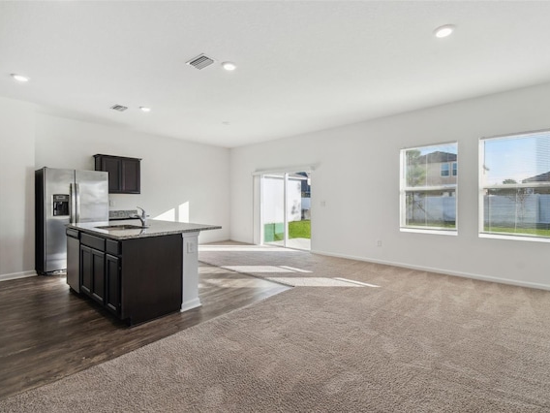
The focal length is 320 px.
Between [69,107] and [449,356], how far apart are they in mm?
6016

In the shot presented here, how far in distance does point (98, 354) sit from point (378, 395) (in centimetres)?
221

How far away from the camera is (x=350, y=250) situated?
619cm

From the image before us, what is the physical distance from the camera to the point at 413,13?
2700 millimetres

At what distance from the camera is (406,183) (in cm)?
555

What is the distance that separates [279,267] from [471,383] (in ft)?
11.8

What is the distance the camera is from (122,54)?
3.42 m

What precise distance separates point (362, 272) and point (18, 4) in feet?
16.6

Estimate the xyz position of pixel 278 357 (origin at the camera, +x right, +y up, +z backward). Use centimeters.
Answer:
(3, -121, -256)

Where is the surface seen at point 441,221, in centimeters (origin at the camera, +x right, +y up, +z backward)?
(272, -25, -512)

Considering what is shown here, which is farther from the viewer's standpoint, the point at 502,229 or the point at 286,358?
the point at 502,229

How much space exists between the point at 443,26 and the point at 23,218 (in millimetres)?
6143

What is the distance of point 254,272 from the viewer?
16.9ft

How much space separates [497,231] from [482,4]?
3254mm

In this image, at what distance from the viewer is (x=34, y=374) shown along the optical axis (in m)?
2.41

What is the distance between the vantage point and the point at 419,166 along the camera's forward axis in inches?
212

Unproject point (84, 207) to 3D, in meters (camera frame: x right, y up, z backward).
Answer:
(-3.13, -0.02, -5.34)

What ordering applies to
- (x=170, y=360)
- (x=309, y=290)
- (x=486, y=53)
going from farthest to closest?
(x=309, y=290) > (x=486, y=53) > (x=170, y=360)

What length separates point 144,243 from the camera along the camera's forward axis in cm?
322

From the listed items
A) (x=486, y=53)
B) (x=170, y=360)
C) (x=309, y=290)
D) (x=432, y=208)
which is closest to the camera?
(x=170, y=360)

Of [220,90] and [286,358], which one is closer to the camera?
[286,358]

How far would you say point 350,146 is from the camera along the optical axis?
6.16 m
